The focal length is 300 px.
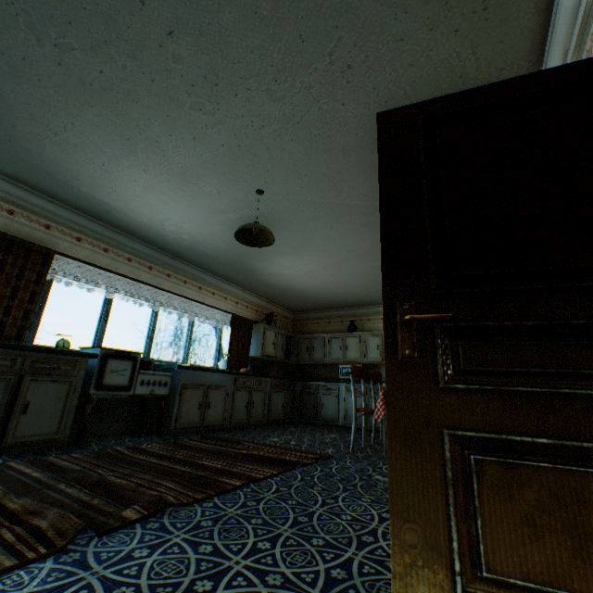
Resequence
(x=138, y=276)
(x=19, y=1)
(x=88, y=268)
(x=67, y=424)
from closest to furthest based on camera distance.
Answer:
(x=19, y=1) → (x=67, y=424) → (x=88, y=268) → (x=138, y=276)

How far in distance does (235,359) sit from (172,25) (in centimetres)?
608

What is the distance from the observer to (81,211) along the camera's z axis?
448 cm

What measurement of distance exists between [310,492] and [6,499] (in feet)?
6.83

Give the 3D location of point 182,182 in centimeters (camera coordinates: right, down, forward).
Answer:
(-141, -142, 369)

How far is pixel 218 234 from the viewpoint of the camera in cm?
493

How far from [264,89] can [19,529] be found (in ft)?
10.9

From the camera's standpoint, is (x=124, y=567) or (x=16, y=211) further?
(x=16, y=211)

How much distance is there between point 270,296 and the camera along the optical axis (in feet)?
26.4

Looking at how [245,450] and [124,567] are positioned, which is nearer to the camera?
[124,567]

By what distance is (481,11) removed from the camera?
190 centimetres

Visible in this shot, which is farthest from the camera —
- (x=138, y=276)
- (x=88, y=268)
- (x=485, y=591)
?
(x=138, y=276)

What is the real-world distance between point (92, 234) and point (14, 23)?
3033mm

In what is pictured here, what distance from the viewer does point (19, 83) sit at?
101 inches

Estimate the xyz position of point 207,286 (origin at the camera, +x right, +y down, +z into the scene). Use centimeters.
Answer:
(-202, -22, 670)

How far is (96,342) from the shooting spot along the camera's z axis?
470 centimetres

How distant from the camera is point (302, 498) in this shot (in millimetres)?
2375

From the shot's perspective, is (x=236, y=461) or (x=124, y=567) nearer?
(x=124, y=567)

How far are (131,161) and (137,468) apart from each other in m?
3.25

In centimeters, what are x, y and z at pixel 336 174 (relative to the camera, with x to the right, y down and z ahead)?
(46, -140, 341)

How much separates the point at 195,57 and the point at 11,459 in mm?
4098

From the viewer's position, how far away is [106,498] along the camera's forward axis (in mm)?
2070

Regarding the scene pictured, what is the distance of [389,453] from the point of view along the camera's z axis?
3.59 feet
